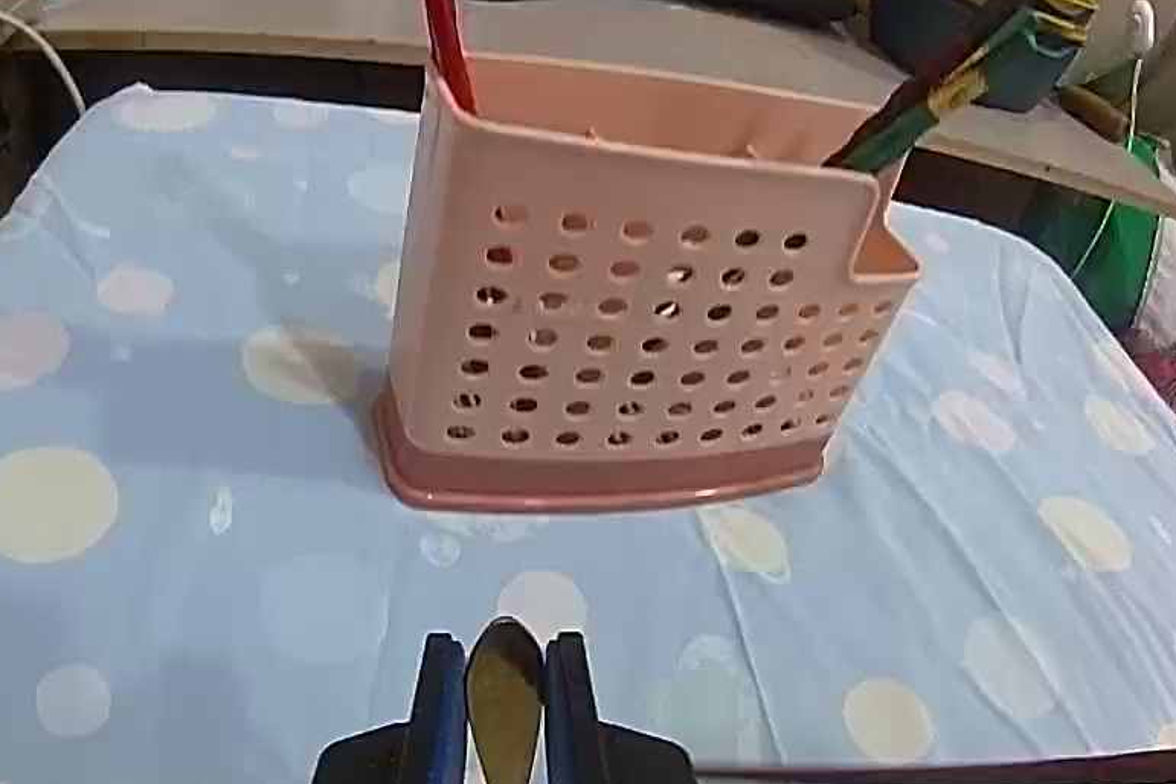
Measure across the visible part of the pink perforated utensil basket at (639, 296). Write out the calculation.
Actual size ≈ 15.9 cm
Edge pixels: (623, 509), (685, 79)
Size in pixels = √((685 - 623)² + (509 - 79)²) = 434 px
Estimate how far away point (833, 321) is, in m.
0.320
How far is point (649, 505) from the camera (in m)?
0.352
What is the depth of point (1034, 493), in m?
0.402
